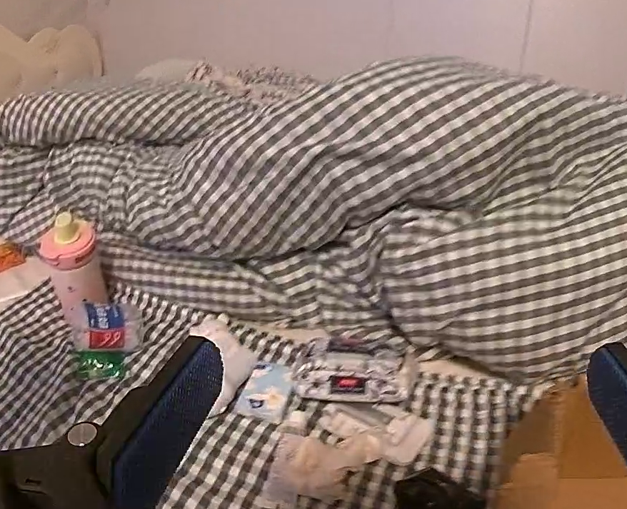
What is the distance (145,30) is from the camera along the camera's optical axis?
1480 mm

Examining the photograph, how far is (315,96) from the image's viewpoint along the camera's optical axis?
47.4 centimetres

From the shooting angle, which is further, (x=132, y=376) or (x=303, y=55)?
(x=303, y=55)

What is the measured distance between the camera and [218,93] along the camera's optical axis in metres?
0.736

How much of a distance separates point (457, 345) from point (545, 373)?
0.346 feet

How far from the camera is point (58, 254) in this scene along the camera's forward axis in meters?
0.516

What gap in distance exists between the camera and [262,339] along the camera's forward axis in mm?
572

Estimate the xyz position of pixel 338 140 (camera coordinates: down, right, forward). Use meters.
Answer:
(-0.122, 0.025, 0.461)

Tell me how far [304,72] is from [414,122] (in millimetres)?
1000

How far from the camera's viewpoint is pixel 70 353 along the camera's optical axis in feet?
1.716

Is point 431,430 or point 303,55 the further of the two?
point 303,55

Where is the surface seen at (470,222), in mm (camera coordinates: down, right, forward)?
(-34, 169, 453)

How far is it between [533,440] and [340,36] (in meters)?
1.249

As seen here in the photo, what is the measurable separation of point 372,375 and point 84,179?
0.533 metres

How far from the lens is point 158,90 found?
0.683 m

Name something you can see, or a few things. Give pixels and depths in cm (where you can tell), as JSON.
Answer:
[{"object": "cardboard box", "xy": [558, 485]}, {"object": "pink bottle", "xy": [72, 264], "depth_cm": 53.0}]

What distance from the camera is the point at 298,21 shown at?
1.257 meters

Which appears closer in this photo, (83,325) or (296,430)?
(296,430)
